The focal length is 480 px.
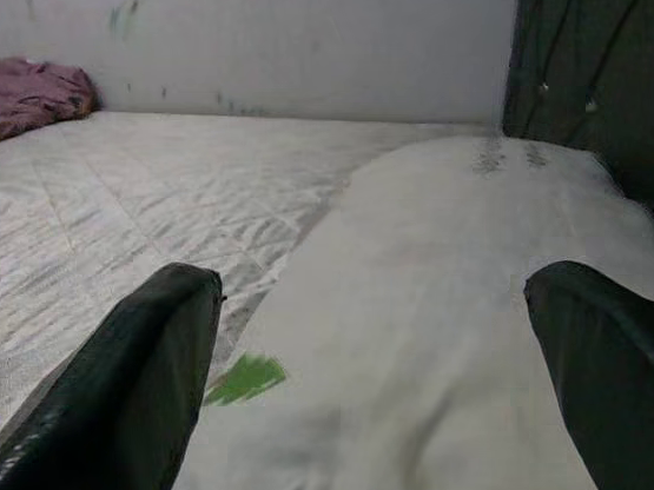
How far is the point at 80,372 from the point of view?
0.061 meters

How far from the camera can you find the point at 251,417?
0.235 meters

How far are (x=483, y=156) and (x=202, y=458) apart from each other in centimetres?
36.4

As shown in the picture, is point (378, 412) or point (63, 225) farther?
point (63, 225)

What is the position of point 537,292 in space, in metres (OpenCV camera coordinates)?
(0.045, 0.010, 0.101)

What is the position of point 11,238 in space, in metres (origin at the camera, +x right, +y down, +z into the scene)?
(-0.452, -0.009, 0.700)

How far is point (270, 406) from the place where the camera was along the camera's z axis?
236 mm

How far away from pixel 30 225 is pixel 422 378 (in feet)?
2.382

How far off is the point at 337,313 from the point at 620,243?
191mm

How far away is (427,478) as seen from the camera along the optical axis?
0.190m

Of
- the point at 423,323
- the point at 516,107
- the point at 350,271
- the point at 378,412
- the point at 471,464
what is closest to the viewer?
the point at 471,464

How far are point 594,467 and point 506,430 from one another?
12.1cm

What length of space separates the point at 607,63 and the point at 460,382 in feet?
1.725

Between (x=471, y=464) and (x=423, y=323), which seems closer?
(x=471, y=464)

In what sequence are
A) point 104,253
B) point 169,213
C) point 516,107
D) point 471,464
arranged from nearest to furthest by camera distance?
point 471,464 → point 104,253 → point 169,213 → point 516,107

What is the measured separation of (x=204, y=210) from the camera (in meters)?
0.788

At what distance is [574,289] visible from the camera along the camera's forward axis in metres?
0.086

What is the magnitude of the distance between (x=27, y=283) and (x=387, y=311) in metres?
0.507

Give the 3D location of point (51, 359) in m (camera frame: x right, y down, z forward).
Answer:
(-0.260, 0.109, 0.460)

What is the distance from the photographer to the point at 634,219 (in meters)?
0.349

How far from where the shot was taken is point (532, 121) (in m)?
0.945

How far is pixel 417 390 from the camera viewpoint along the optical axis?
0.216 m
